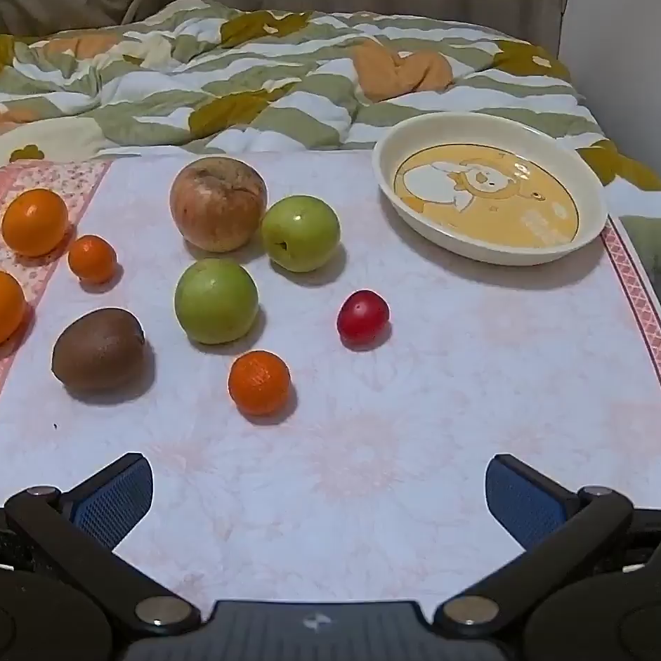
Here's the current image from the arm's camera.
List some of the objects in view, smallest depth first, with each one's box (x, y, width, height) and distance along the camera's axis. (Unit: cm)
orange fruit: [228, 351, 63, 65]; 28.7 cm
brown kiwi: [52, 308, 93, 84]; 29.1 cm
green apple: [174, 258, 84, 86]; 30.7 cm
red cherry tomato: [336, 290, 54, 56]; 32.1 cm
green apple: [261, 195, 80, 78]; 34.3 cm
orange fruit: [67, 235, 50, 49]; 35.2 cm
orange fruit: [1, 189, 68, 69]; 37.0 cm
yellow white plate: [374, 113, 234, 153]; 42.7 cm

